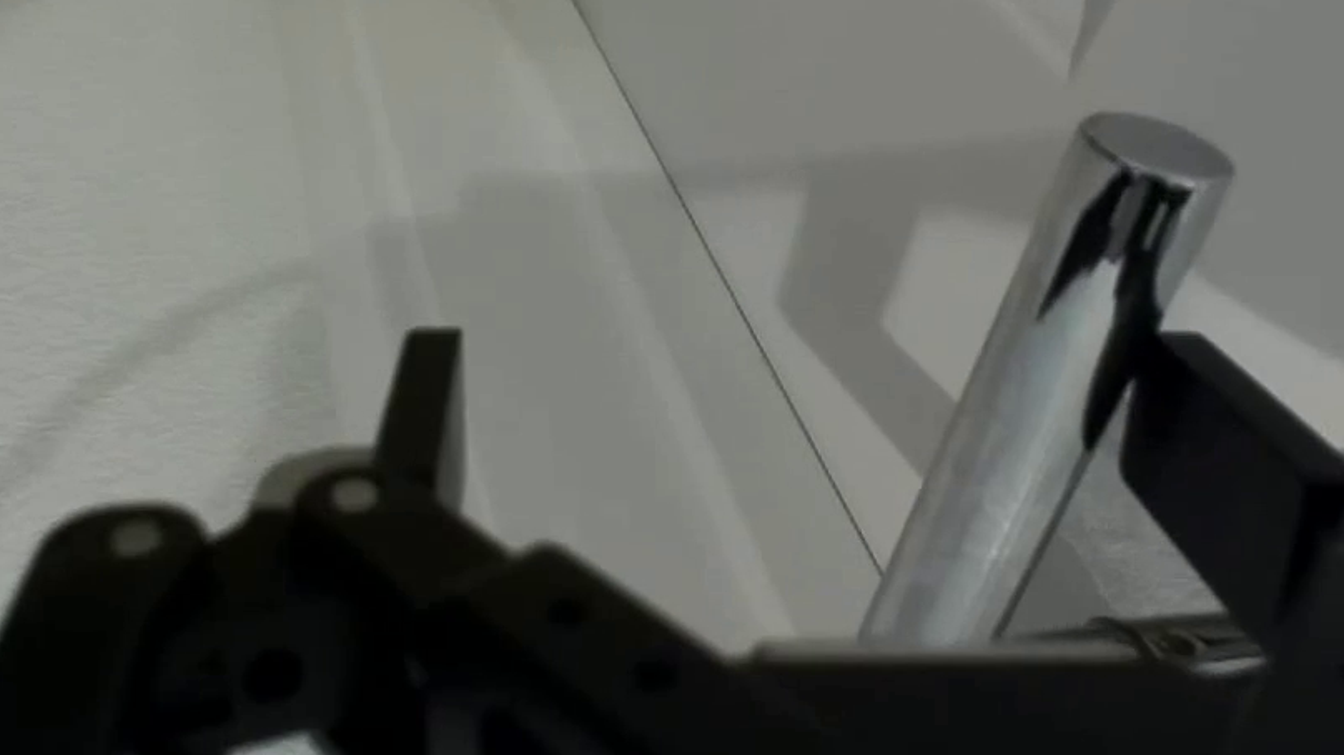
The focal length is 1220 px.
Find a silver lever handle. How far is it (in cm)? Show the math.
Location: (1030, 419)
Edge pixels: (977, 361), (1107, 424)
Span in pixels = √((1107 - 977)² + (424 - 361)²) = 144 px
True span ≈ 1.9 cm
Distance = focal length · true span / span in pixels = 1220 · 1.9 / 144 = 16.1 cm
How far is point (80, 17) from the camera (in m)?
0.70
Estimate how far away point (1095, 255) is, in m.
0.16
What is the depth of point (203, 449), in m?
0.47
